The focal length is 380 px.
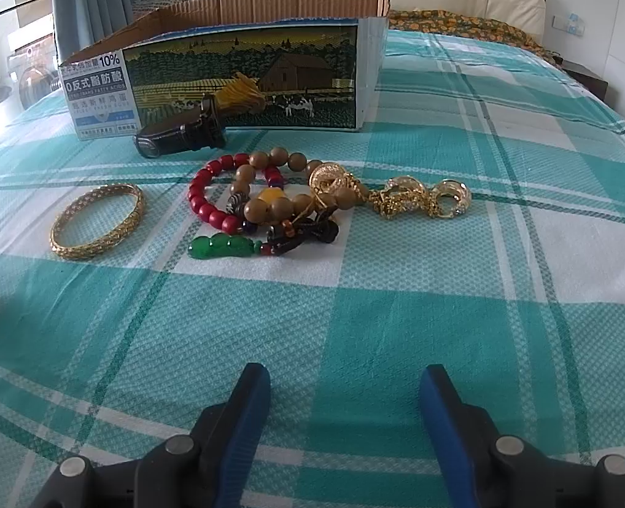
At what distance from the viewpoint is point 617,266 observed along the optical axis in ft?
0.510

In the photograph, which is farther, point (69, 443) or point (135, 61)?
point (135, 61)

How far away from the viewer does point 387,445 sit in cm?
10.6

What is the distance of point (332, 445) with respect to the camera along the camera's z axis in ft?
0.352

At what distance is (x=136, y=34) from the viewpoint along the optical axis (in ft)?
1.211

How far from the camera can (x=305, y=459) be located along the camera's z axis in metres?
0.104

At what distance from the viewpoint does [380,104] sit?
31.2cm

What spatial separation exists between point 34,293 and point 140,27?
1.218 ft

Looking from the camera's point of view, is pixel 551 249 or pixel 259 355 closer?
pixel 259 355

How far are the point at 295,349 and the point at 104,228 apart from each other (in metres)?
0.143

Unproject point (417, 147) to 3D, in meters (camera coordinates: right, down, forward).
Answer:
(0.072, -0.074, 0.247)

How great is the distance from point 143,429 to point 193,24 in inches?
18.23

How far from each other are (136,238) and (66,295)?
0.165ft

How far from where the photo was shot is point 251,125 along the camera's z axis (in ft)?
0.916

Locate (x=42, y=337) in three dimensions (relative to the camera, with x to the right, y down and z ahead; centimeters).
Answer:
(-12.9, 3.7, 14.1)

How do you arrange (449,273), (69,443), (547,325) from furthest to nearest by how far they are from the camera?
(449,273) → (547,325) → (69,443)

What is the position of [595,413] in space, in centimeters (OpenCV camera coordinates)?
(10.4, 5.8, 10.1)

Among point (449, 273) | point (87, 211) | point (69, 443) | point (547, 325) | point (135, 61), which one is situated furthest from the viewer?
point (135, 61)

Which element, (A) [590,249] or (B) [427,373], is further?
(A) [590,249]

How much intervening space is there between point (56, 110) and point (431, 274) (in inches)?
20.90

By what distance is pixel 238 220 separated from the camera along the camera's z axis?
0.183 m

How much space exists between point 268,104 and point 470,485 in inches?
10.48

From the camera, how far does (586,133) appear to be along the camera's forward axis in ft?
0.925
